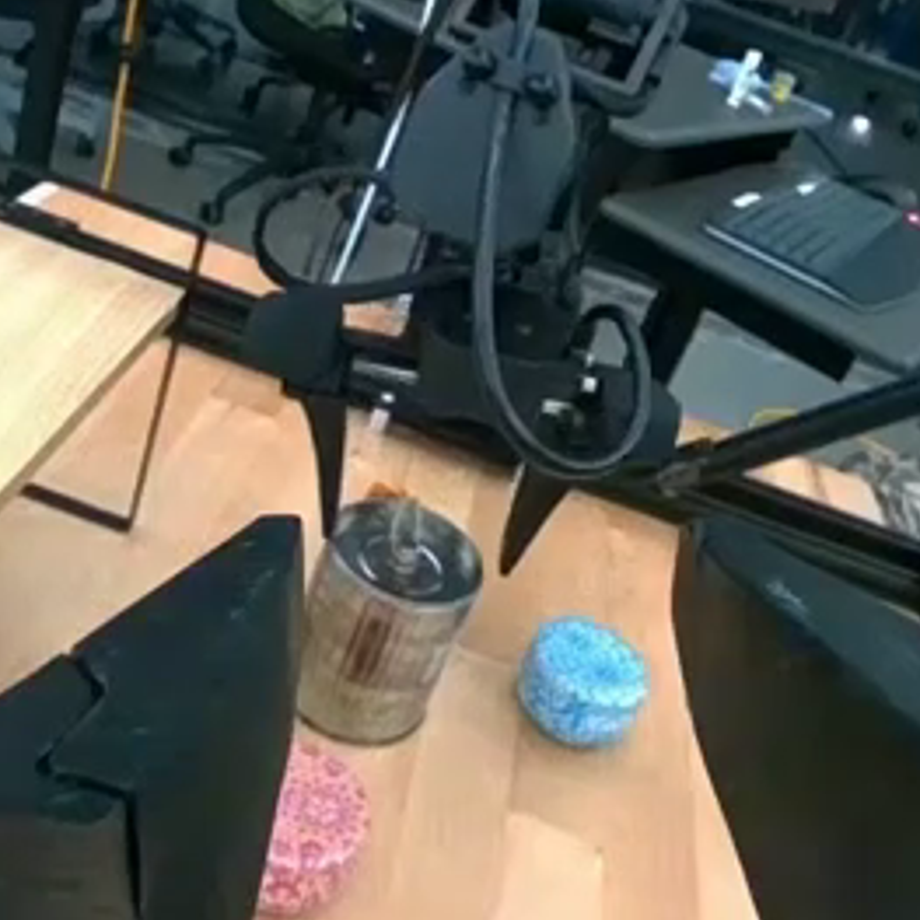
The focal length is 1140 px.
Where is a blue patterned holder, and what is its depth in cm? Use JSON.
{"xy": [585, 687], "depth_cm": 55.9}
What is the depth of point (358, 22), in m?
1.361
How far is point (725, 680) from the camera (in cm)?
9.2
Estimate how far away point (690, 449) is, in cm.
79.7
